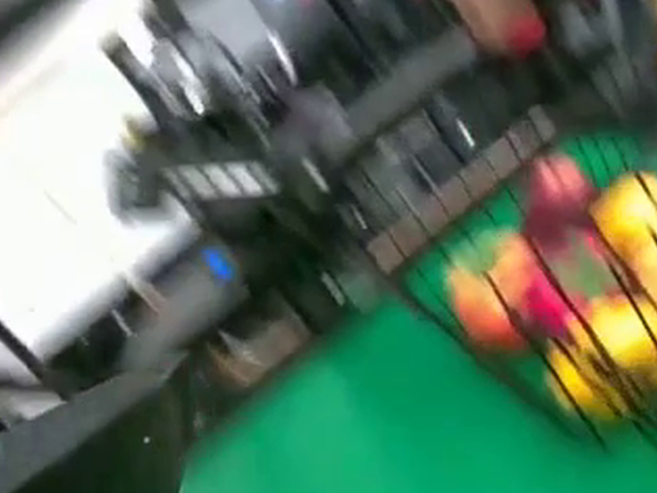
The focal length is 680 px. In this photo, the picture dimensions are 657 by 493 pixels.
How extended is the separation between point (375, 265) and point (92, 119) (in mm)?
3223

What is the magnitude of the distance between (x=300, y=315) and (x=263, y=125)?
23.7 cm

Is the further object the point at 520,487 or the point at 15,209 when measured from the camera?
the point at 15,209

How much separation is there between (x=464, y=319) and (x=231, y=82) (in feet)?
1.041

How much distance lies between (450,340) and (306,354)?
0.266 meters

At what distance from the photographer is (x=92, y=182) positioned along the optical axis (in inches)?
145.75

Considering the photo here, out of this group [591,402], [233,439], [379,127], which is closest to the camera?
[591,402]

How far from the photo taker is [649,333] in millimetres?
332

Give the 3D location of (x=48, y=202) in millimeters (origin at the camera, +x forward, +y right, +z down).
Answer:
(3625, -1438, -223)

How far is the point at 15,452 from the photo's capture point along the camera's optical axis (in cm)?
7.3

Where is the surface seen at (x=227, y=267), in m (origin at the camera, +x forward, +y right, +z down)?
(0.717, -0.103, 0.022)

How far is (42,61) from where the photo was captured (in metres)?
3.884

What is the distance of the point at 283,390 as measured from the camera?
0.746 meters

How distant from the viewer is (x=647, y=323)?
33.5cm

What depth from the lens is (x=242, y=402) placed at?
0.797 metres

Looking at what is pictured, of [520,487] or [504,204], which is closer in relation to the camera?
[520,487]

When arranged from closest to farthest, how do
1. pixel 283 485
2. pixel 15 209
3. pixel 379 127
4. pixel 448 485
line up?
pixel 448 485 → pixel 283 485 → pixel 379 127 → pixel 15 209

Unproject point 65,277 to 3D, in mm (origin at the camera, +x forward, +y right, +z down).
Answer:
(3620, -1356, 165)

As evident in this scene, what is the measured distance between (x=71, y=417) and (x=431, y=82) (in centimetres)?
130.4

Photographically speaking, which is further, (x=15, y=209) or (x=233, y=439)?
(x=15, y=209)

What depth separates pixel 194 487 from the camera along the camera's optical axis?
0.686m

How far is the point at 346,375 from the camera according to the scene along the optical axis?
0.659 metres

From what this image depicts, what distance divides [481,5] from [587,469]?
2.634 metres
